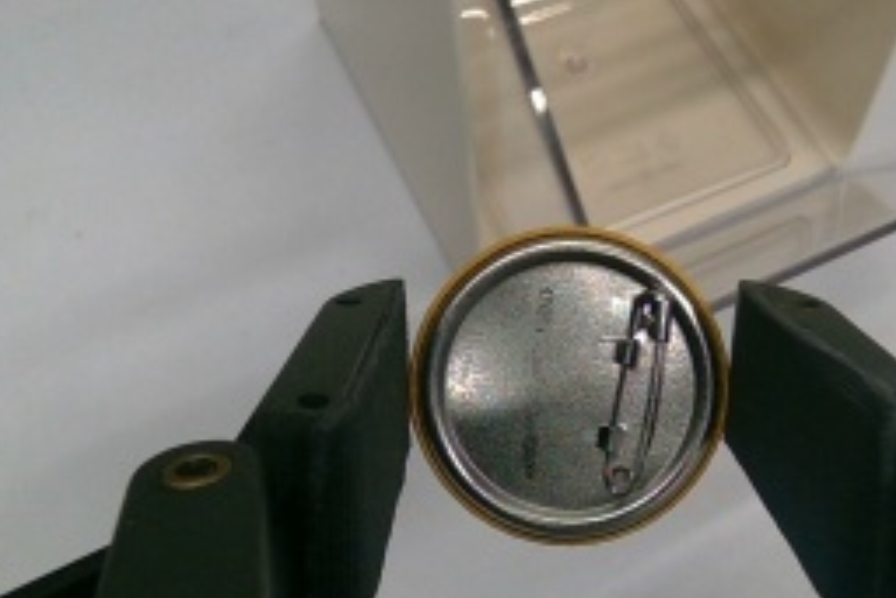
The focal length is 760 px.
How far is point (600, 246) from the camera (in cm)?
10.5
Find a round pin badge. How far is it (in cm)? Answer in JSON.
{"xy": [568, 358], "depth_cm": 10.6}
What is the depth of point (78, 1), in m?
0.253
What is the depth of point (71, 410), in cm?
20.0
